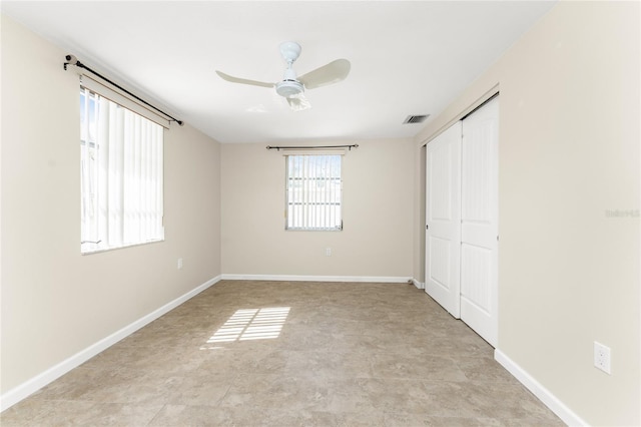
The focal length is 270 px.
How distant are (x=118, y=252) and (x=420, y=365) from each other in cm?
274

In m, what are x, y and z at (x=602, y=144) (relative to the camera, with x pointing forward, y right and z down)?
(1.28, 1.35, -0.33)

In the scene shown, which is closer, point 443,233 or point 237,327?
point 237,327

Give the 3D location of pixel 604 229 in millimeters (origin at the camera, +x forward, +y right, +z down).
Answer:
(1276, 1352, 74)

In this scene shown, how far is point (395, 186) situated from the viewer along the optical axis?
4418 millimetres

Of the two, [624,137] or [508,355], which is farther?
[508,355]

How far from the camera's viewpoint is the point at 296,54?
187 centimetres

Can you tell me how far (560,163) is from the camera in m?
1.51

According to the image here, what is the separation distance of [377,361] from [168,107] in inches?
130

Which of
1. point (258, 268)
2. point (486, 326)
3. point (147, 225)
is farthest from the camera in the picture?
point (258, 268)

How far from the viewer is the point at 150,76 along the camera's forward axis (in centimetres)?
231

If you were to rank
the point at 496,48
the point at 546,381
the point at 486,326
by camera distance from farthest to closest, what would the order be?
the point at 486,326 > the point at 496,48 > the point at 546,381

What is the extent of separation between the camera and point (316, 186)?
4.55 meters

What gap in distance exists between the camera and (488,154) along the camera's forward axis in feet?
7.88

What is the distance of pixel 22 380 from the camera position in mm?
1654

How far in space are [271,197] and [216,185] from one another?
3.04ft

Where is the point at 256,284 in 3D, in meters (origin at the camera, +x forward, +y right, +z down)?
(4.33, -1.03, 1.14)

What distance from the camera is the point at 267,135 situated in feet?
13.6

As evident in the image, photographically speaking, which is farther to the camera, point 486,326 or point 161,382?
point 486,326

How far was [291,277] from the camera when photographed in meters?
4.55

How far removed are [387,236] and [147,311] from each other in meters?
3.41

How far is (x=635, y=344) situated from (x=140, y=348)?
3142mm

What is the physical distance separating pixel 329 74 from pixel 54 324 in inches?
100
